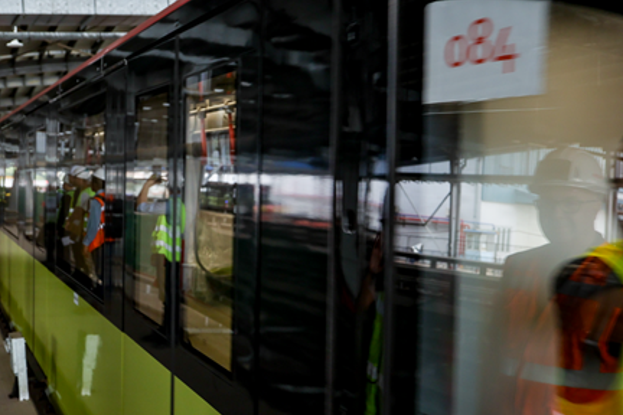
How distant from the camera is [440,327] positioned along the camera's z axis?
1599 mm

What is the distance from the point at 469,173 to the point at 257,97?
1020 millimetres

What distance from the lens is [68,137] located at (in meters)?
5.50

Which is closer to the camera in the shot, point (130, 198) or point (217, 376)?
point (217, 376)

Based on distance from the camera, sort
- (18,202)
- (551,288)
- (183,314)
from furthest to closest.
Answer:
(18,202) → (183,314) → (551,288)

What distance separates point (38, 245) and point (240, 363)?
5.07 m

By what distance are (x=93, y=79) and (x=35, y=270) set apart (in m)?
3.24

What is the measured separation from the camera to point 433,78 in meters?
1.59

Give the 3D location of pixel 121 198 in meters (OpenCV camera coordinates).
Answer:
(-1.09, -0.05, 3.96)

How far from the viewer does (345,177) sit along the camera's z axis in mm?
1846

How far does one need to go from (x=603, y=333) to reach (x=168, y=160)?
2244 millimetres

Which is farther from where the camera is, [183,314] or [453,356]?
[183,314]

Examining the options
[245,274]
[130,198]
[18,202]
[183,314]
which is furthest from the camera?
[18,202]

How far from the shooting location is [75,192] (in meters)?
5.21

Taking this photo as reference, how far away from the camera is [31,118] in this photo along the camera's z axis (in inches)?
284

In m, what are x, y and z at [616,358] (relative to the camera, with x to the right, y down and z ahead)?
(0.54, 0.27, 1.36)

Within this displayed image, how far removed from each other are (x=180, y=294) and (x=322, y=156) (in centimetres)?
135

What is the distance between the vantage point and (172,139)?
125 inches

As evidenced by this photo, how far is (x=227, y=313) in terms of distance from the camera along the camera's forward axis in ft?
8.62

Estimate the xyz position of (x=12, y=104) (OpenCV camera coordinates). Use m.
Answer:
(-16.17, -5.57, 36.66)

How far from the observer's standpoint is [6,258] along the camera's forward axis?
9.89 m

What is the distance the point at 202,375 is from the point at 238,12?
55.3 inches

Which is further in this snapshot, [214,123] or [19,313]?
[19,313]
